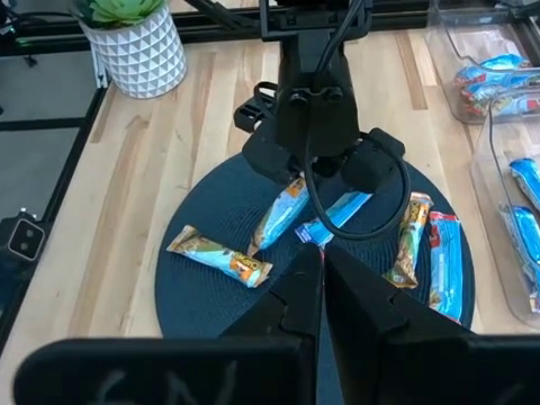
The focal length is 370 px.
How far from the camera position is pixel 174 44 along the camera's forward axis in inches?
23.56

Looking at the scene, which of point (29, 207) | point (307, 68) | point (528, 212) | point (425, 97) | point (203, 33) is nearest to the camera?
point (307, 68)

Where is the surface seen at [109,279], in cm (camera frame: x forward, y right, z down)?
(46.5, -19.7, 9.5)

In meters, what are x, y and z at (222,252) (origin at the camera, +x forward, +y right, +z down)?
(0.436, -0.055, 0.059)

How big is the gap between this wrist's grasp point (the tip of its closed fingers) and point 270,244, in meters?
0.34

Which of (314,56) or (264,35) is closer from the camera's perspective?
(314,56)

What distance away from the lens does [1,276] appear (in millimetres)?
1192

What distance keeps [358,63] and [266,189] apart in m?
0.29

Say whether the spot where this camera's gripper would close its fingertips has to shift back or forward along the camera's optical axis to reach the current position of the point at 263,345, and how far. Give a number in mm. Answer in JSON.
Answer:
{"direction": "back", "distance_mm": 75}

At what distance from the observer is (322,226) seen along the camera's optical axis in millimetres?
439

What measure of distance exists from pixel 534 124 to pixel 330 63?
431 mm

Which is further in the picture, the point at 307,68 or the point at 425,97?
the point at 425,97

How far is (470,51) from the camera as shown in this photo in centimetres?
59.8

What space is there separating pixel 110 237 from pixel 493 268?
477 millimetres

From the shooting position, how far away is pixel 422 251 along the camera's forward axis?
0.42 m

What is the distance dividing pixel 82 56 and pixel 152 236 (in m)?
2.12

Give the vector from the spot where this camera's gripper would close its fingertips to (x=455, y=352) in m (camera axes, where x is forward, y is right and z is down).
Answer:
(-0.070, 0.002, -0.001)

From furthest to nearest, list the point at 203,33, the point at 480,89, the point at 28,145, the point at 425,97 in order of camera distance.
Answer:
the point at 28,145 > the point at 203,33 > the point at 425,97 > the point at 480,89

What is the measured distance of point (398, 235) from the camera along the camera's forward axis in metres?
0.44

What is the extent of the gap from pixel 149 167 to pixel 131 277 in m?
0.17

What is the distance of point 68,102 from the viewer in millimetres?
1967

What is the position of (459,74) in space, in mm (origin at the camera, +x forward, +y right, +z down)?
(547, 295, -199)

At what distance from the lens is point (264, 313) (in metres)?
0.07

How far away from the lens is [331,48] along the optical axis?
0.793ft

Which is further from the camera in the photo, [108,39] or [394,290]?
[108,39]

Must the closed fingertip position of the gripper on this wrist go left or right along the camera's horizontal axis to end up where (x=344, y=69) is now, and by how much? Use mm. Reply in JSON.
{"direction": "right", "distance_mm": 37}

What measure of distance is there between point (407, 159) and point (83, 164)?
480 mm
